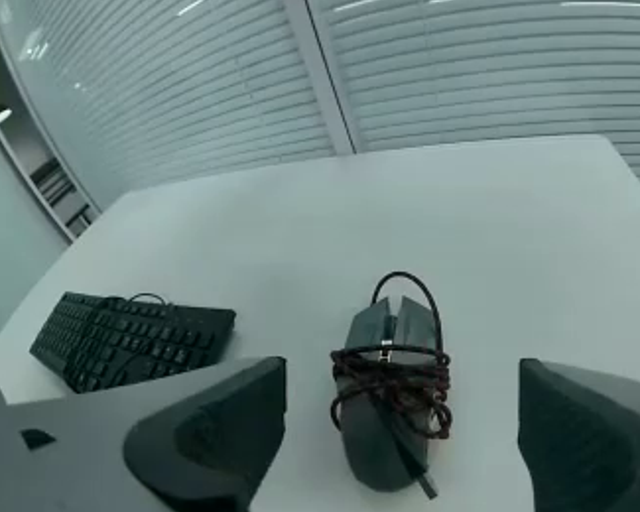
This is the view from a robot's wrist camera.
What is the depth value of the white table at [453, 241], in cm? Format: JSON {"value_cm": 28.4}
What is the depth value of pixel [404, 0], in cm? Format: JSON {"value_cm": 31.1}
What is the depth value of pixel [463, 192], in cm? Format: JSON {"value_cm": 32.3}
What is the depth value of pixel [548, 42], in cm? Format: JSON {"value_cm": 26.4}
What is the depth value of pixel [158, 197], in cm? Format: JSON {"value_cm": 70.7}
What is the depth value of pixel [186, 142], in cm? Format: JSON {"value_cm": 65.2}
